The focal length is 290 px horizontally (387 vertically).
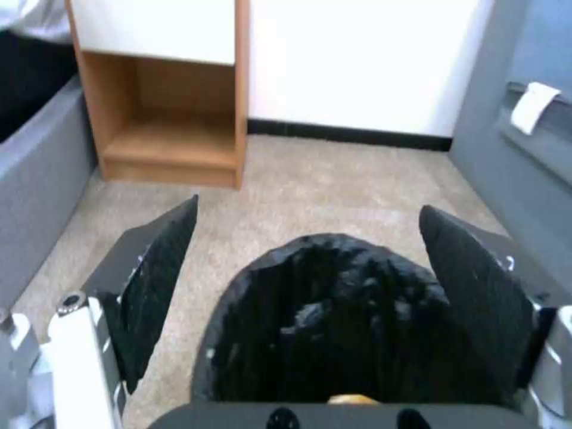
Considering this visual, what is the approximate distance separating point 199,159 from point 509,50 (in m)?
0.969

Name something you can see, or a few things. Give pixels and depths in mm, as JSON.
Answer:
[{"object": "bin", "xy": [333, 322], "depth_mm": 327}]

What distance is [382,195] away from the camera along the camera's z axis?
0.924 meters

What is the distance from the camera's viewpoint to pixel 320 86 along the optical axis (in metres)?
1.061

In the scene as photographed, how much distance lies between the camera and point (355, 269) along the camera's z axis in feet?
0.998

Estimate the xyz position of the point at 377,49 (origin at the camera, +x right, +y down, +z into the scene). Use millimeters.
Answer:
(323, -431, 1015)

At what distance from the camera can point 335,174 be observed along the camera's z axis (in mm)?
979

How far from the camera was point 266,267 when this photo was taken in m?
0.274

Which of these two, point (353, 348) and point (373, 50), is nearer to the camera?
point (353, 348)

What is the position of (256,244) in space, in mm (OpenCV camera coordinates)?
(-71, 57, 715)

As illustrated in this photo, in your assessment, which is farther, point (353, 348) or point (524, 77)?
point (524, 77)

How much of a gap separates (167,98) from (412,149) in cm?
95.2

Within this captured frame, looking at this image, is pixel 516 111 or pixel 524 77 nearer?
pixel 516 111

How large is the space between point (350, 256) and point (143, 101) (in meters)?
0.981

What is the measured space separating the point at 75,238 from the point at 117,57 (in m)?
0.435

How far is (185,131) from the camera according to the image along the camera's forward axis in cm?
93.4

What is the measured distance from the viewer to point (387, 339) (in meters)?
0.316

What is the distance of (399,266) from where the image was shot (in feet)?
0.957
